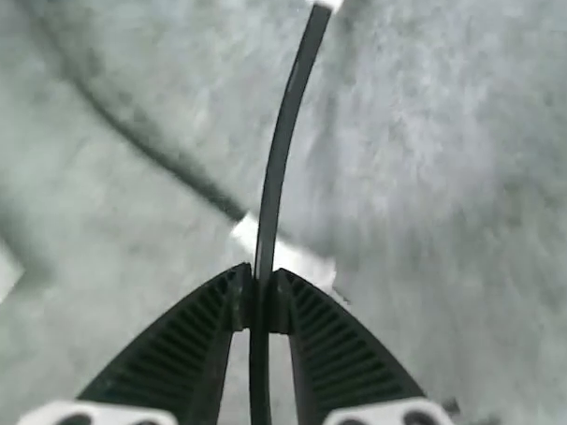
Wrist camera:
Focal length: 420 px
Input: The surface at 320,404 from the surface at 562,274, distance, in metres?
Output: The actual distance between the surface at 320,404 and the surface at 562,274 is close to 0.149 metres.
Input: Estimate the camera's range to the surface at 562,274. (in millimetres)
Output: Measured from the camera, the surface at 562,274 is 179 millimetres away.
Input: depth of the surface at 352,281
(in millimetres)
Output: The surface at 352,281 lies at roughly 170 millimetres from the camera.
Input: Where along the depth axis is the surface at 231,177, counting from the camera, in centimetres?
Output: The camera is separated from the surface at 231,177 by 14.8 centimetres.
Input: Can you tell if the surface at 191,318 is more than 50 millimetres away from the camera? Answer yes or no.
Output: yes
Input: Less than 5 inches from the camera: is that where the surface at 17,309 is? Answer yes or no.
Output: no
